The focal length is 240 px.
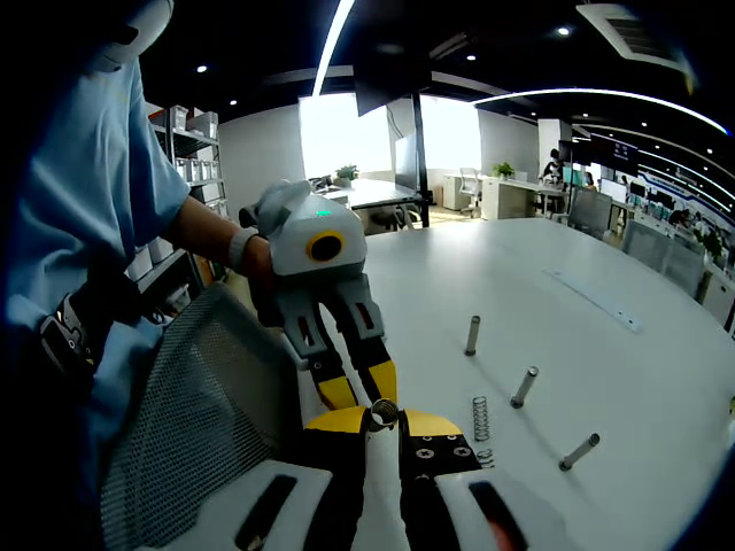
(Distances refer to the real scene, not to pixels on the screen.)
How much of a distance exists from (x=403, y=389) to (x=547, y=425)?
0.179 m

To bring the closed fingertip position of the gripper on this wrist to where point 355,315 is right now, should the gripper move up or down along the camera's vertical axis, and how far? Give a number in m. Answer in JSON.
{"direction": "up", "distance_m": 0.044}

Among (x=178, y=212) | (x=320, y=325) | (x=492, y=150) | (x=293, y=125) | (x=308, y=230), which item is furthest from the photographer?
(x=492, y=150)

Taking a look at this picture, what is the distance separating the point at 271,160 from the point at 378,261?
440.9 centimetres

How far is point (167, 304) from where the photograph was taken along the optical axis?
1341 mm

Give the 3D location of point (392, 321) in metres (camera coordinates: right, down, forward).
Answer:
(0.023, 0.047, 0.389)

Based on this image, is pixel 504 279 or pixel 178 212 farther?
pixel 504 279

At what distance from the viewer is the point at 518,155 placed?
425.9 cm

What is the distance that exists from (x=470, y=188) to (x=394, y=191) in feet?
12.072

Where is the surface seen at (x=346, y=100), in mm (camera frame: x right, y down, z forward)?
(-580, -3561, 3459)

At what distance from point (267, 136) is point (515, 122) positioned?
17.247 feet

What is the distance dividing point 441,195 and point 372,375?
198.13 inches

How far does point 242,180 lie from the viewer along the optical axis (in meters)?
3.758

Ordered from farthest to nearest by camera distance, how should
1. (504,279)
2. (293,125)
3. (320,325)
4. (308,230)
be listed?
1. (293,125)
2. (504,279)
3. (320,325)
4. (308,230)

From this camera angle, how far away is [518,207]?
3.318 m

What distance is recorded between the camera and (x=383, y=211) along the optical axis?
9.601 feet

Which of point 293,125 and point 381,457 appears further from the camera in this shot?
point 293,125

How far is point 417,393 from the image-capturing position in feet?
0.871

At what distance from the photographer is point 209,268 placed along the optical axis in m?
2.355

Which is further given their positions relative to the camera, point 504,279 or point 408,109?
point 408,109

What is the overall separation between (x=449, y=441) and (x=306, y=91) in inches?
201.06

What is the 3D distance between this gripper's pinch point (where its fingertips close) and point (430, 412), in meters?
0.144

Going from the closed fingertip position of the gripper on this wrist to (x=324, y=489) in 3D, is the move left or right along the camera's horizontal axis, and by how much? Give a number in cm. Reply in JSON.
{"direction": "left", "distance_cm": 1.8}

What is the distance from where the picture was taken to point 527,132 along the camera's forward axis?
3.986m

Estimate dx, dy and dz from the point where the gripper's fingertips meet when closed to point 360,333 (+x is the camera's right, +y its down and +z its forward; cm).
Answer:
(-1.7, -3.1, 5.7)

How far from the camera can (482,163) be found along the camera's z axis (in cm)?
430.6

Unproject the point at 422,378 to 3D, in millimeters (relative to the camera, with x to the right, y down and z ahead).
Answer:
(55, 106, 285)
